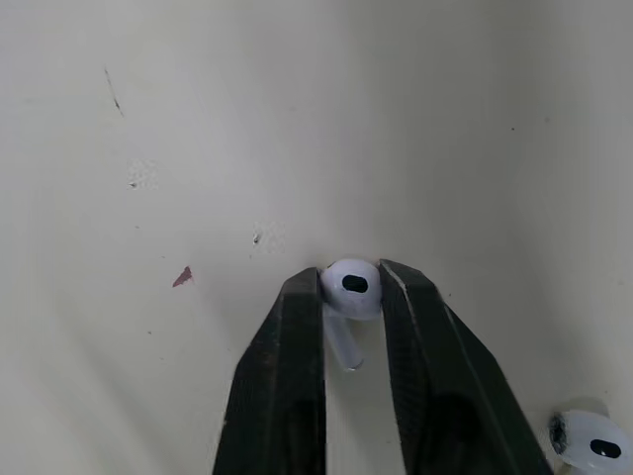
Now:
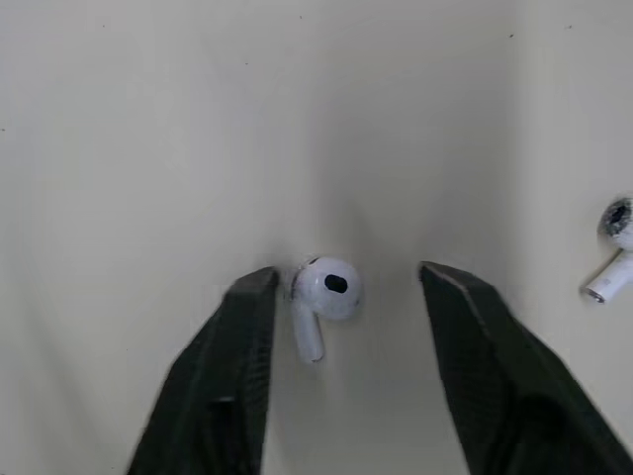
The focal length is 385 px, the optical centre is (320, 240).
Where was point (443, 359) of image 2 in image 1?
on the gripper
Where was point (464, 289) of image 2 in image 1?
on the gripper
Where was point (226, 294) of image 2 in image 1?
on the gripper
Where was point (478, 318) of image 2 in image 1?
on the gripper
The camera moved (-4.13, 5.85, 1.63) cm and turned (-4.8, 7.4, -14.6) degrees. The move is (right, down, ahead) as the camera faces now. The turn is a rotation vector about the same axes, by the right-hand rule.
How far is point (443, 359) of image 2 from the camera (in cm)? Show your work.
Match in image 1: it moves with the camera, so can't triangulate
Depth by eye ≈ 8.6 cm
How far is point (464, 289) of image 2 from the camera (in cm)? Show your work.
Match in image 1: it moves with the camera, so can't triangulate
Depth by eye ≈ 7.8 cm
